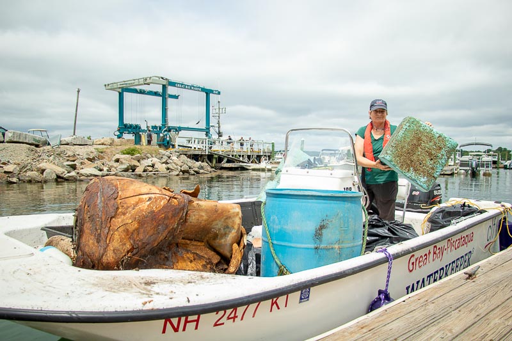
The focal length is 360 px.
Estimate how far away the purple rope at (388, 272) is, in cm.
298.0
